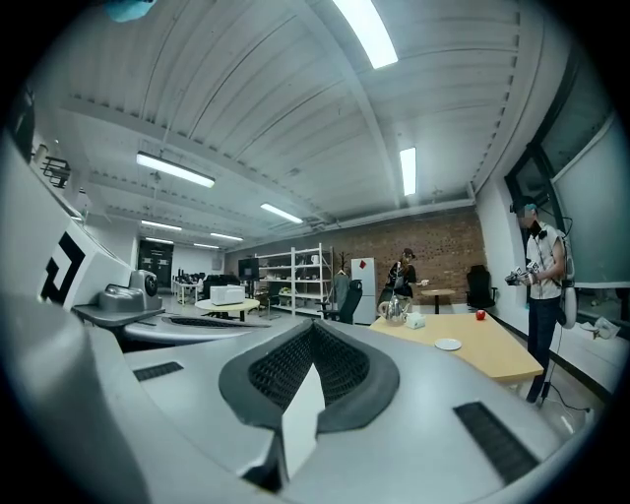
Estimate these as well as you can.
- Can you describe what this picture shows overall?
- This is a wide fisheye view of an indoor workspace, with grey robot or gripper parts filling the foreground. Beyond them are light wooden tables, office chairs and white shelves under a ceiling with long lights. Two people are standing in the room.
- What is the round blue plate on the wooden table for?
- The round plate-like item on the table is white, not blue, and its purpose isn't clear from the photo.
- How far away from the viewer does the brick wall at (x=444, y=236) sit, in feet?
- roughly 8.9ft
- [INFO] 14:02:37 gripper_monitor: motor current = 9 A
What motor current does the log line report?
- The log reports a motor current of 9 A.
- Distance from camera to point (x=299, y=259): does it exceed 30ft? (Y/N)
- N
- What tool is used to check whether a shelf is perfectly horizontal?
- A spirit level
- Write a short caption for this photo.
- A fisheye view from a gripper looks out over a workshop with tables, shelves and two people.
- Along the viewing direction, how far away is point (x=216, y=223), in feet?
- roughly 14.9ft
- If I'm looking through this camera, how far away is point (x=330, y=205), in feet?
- roughly 11.8ft
